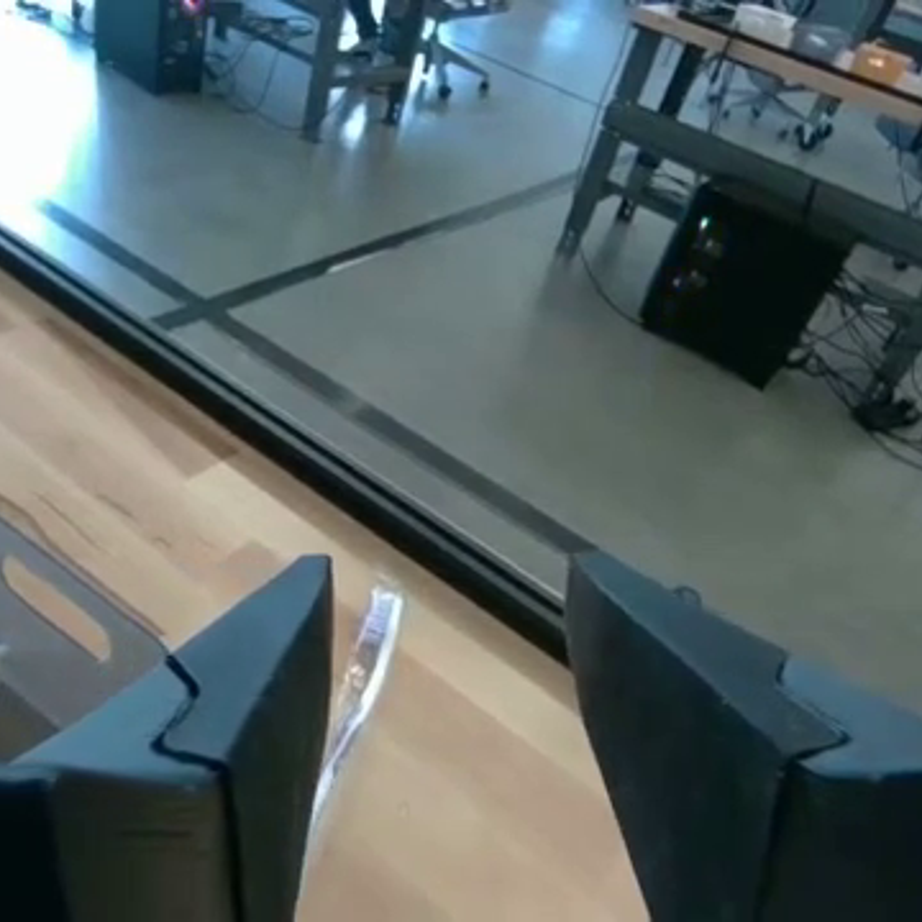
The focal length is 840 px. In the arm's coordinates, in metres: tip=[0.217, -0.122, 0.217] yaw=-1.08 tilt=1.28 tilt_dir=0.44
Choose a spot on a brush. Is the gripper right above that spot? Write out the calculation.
Brush: pixel (380, 633)
Where the gripper would land: below the picture
Gap right in the picture ≈ 0.025 m
Gap up in the picture ≈ 0.185 m
Picture right, in the arm's axes = (cos(yaw), sin(yaw)) = (cos(-1.08), sin(-1.08)) = (0.471, -0.882)
Picture up, in the arm's axes = (-sin(yaw), cos(yaw)) = (0.882, 0.471)
Move = gap right × picture right + gap up × picture up = 0.025 × (0.471, -0.882) + 0.185 × (0.882, 0.471) = (0.175, 0.065) m
New position = tip + move = (0.217, -0.122) + (0.175, 0.065) = (0.392, -0.057) m
Distance to move = √(0.175² + 0.065²) = 0.187 m
Lined up (within 0.02 m)? 0.187 ≥ 0.02, so no
